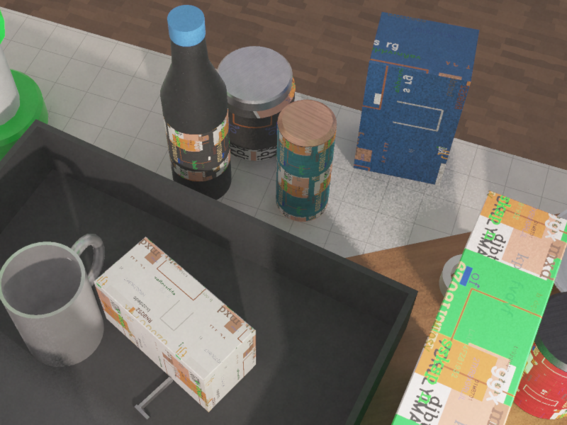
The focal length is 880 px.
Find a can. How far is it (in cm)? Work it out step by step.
Location: (304, 159)
Opposite edges: (276, 160), (331, 161)
Apparent size = sqrt((331 - 276)^2 + (161 - 160)^2) = 55 px
Actual size ≈ 5.1 cm
Depth = focal length * actual size / apparent size = 880 * 5.1 / 55 = 81.6 cm
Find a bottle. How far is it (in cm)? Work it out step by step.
Location: (195, 108)
Opposite edges: (161, 104), (227, 100)
Apparent size = sqrt((227 - 161)^2 + (104 - 100)^2) = 66 px
Actual size ≈ 5.8 cm
Depth = focal length * actual size / apparent size = 880 * 5.8 / 66 = 77.3 cm
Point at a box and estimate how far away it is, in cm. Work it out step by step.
Location: (414, 96)
Opposite edges: (365, 90), (462, 108)
Apparent size = sqrt((462 - 365)^2 + (108 - 90)^2) = 99 px
Actual size ≈ 9.0 cm
Depth = focal length * actual size / apparent size = 880 * 9.0 / 99 = 80.0 cm
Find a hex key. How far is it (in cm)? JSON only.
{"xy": [150, 398], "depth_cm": 77.6}
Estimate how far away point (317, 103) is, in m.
0.795
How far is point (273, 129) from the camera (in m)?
0.881
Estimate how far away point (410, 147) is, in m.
0.871
